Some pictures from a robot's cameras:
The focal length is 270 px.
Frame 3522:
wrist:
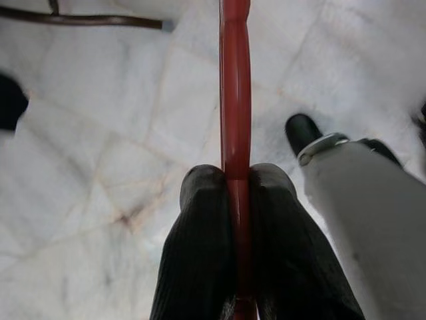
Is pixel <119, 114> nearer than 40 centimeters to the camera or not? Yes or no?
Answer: No
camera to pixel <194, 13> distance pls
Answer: Around 57.8 centimeters
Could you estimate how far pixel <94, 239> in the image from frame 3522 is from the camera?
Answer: Around 77.1 centimeters
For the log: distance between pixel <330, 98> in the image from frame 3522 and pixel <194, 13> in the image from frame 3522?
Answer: Around 34.8 centimeters
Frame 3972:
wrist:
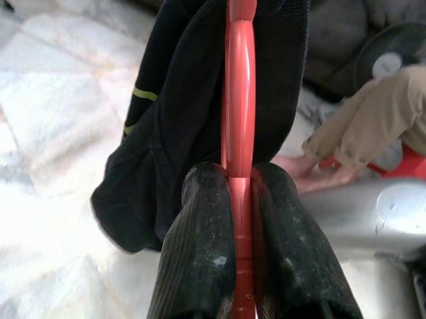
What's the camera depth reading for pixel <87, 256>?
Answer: Around 70.0 centimeters
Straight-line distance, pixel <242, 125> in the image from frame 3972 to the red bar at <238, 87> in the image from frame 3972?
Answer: Around 1.2 centimeters
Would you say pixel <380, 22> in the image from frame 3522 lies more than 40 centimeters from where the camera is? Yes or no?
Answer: Yes
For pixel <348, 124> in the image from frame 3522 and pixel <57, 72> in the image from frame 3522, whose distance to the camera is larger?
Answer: Pixel <57, 72> in the image from frame 3522
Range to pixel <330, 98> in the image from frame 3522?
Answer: Around 57.1 centimeters
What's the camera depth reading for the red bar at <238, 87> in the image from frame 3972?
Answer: Around 8.5 centimeters
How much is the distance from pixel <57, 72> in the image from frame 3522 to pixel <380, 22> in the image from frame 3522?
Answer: Around 76.7 centimeters
